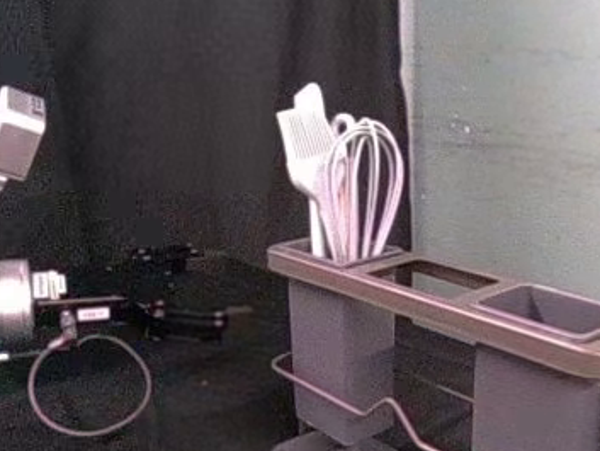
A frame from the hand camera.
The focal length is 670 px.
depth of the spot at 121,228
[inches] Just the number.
37.1
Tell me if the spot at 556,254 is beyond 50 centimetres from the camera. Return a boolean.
true
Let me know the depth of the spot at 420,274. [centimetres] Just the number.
39.1
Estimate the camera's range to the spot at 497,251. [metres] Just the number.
0.986
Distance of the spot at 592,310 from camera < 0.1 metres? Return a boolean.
false
